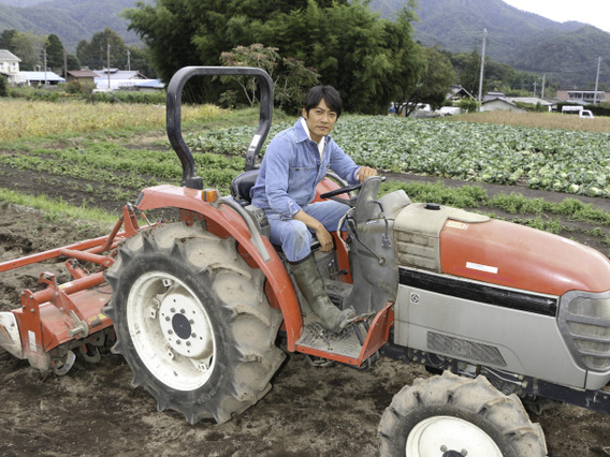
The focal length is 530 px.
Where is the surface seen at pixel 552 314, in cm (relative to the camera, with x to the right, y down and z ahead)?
(109, 38, 233)

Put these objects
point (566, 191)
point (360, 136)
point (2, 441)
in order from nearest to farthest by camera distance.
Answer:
point (2, 441) < point (566, 191) < point (360, 136)

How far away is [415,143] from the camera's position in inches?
565

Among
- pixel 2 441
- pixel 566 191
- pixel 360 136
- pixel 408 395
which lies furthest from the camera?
pixel 360 136

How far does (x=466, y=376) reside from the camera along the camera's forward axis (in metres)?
2.66

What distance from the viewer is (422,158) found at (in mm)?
11858

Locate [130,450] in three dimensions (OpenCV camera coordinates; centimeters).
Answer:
(-93, 119, 288)

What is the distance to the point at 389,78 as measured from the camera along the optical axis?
34.9m

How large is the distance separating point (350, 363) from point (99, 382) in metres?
1.84

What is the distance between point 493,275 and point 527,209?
612cm

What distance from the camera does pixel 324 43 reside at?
32231 millimetres

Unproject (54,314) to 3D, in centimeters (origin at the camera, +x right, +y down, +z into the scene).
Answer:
(-169, 58, 362)

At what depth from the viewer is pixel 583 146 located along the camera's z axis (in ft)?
50.2

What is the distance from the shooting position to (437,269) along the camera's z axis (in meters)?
2.58

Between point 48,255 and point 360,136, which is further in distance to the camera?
point 360,136

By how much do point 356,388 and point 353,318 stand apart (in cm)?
83

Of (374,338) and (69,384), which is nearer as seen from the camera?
(374,338)

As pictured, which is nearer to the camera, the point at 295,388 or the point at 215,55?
the point at 295,388

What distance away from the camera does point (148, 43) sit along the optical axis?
35521 mm

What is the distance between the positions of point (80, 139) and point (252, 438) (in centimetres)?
1373

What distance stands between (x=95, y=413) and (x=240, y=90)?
94.2 ft

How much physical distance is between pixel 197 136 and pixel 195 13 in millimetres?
21037

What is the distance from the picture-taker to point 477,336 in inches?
99.0
